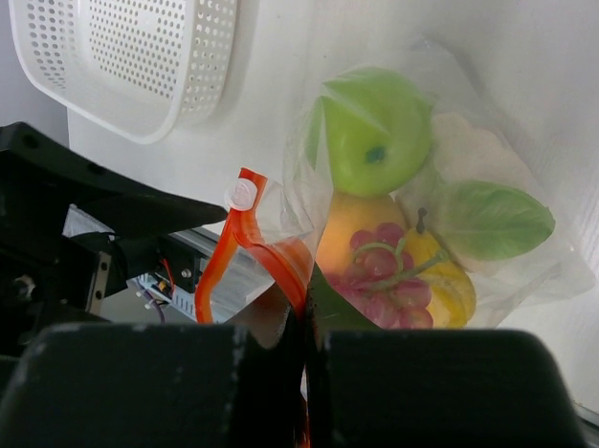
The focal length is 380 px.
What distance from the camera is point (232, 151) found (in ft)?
1.463

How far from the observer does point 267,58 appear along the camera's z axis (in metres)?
0.389

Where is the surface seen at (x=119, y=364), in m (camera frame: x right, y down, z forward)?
(-0.016, 0.012, 0.032)

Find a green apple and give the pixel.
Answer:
[380, 129]

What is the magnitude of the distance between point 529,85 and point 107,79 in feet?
1.723

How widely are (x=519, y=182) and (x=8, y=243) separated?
0.333 meters

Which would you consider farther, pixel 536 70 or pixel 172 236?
pixel 172 236

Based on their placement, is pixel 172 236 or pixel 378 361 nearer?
pixel 378 361

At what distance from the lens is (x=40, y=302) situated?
19.0 cm

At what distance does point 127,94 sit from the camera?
50.4 centimetres

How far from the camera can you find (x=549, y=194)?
28.3 cm

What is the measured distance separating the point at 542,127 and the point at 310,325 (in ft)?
0.925

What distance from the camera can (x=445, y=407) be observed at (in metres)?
0.029

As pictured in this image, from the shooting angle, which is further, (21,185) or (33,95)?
(33,95)

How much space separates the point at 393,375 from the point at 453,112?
0.996 ft

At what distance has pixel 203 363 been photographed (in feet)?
0.105

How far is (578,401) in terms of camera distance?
0.306 meters

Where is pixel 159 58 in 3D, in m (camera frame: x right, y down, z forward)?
(-0.178, -0.211, 0.466)
